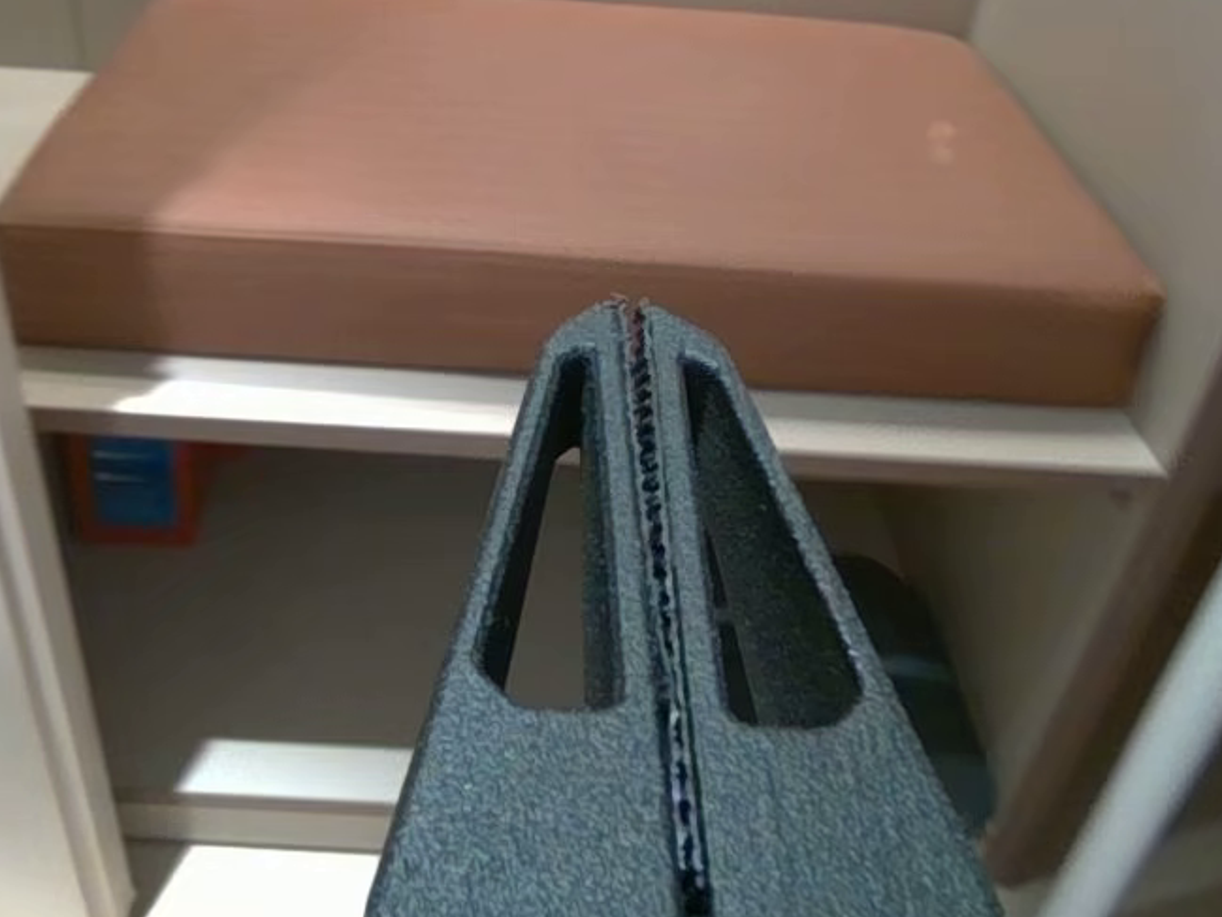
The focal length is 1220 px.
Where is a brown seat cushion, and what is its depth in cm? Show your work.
Position in the image: (358, 172)
Opposite edges: (32, 156), (1107, 218)
Size in the image = √((1107 − 32)² + (218 − 156)²) = 1077 px
True size ≈ 68.1 cm
Depth = focal length × true size ÷ size in the image = 1220 × 68.1 ÷ 1077 = 77.1 cm
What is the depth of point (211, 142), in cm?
77.1
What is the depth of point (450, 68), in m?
0.90
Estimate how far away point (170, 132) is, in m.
0.78
